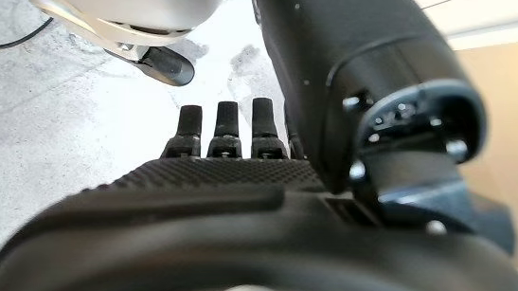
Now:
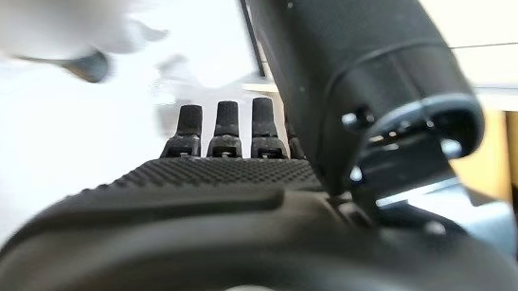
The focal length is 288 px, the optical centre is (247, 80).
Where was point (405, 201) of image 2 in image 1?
moved
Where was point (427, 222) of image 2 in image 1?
on the gripper
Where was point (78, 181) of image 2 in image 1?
hidden
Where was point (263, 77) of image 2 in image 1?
hidden
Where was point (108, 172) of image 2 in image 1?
hidden
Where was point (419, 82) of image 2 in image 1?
on the gripper
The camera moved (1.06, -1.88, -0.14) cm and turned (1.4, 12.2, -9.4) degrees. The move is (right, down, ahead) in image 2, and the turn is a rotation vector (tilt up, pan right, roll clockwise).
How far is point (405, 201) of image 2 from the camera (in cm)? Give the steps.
Same point in image 1: it moved, so can't triangulate
Estimated depth ~ 5.4 cm
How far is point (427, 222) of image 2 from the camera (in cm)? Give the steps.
Same point in image 1: it moves with the camera, so can't triangulate
Estimated depth ~ 5.3 cm
